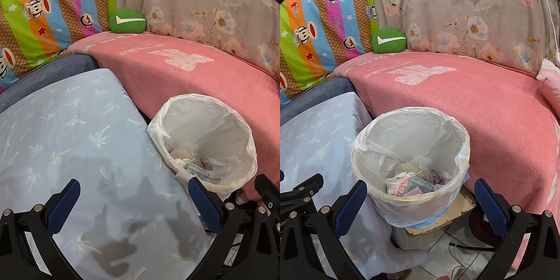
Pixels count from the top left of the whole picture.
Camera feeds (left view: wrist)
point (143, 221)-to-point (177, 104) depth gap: 157 millimetres
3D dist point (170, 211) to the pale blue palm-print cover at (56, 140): 264 millimetres
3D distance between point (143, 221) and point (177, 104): 273 millimetres
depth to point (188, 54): 478 millimetres
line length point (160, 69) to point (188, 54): 234 millimetres
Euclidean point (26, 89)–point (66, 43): 588 millimetres
